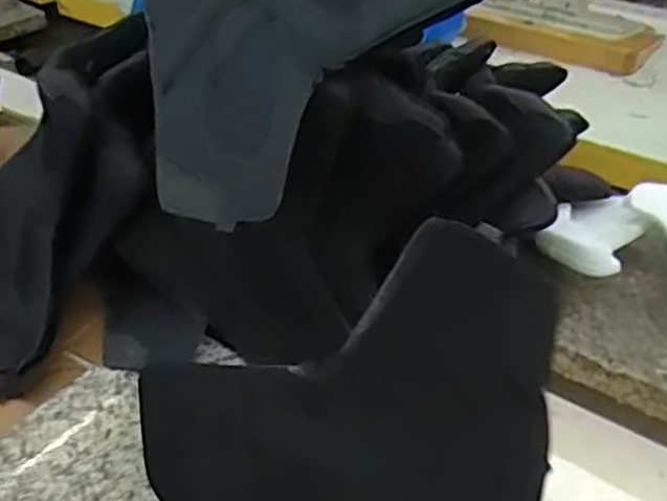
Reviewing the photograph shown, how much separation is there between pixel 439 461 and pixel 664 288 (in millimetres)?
321

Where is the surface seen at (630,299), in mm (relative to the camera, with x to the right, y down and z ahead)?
(223, 36, 524)

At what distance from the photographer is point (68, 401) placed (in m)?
0.458

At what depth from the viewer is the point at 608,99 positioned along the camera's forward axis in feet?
2.380

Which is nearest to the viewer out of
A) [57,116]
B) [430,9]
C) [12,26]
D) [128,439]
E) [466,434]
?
[466,434]

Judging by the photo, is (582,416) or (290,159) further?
(582,416)

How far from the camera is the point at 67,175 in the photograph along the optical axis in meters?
0.493

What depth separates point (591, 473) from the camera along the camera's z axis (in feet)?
1.467

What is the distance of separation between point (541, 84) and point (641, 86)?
0.252 metres

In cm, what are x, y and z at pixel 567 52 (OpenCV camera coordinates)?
(27.3, -23.1, 81.5)

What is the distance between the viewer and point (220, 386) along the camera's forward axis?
33.4 centimetres

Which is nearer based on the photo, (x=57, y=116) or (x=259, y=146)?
(x=259, y=146)

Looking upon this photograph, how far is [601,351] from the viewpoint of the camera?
1.534ft

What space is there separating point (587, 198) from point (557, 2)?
0.444 meters

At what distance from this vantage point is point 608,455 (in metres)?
0.457

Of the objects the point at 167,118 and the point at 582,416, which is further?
the point at 582,416

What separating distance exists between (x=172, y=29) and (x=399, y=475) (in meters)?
0.284

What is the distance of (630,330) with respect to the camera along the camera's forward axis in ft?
1.606

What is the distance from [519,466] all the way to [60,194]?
366 mm

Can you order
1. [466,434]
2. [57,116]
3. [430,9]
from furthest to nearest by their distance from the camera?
[57,116]
[430,9]
[466,434]

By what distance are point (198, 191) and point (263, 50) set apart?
0.091 m

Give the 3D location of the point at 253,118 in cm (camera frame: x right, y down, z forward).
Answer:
(-4.3, -7.1, 38.1)

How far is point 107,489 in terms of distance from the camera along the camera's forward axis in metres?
0.410
